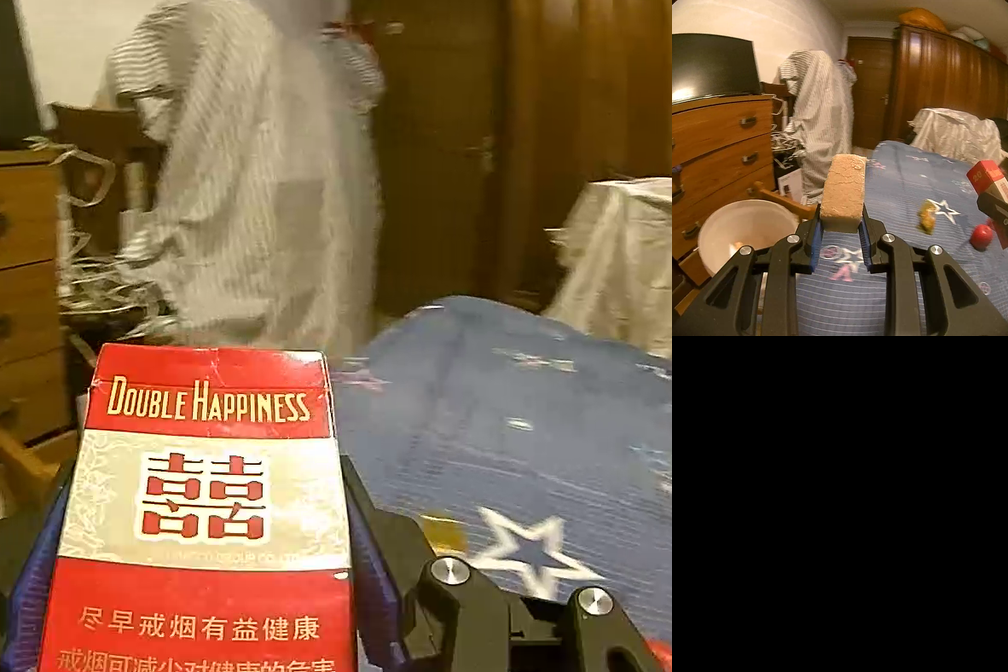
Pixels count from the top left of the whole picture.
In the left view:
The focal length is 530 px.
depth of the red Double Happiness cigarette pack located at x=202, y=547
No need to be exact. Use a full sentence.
The red Double Happiness cigarette pack located at x=202, y=547 appears at a camera distance of 8 cm.
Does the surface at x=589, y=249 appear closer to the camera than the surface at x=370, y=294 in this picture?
Yes
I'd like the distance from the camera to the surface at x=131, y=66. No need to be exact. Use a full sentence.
The distance from the camera to the surface at x=131, y=66 is 132 cm.
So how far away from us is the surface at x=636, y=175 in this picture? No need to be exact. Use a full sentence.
In camera coordinates, the surface at x=636, y=175 has a depth of 172 cm.
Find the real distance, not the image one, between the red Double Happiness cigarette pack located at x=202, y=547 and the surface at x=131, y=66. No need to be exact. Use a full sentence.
Going straight from the red Double Happiness cigarette pack located at x=202, y=547 to the surface at x=131, y=66 covers 160 cm.
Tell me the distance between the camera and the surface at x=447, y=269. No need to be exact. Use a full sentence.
The estimated depth of the surface at x=447, y=269 from the camera is 264 cm.
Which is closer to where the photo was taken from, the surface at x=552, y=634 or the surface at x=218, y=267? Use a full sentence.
Between the surface at x=552, y=634 and the surface at x=218, y=267, the one that comes first in depth is the surface at x=552, y=634.
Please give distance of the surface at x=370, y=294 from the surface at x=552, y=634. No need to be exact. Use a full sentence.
From the surface at x=370, y=294 to the surface at x=552, y=634 it is 240 cm.
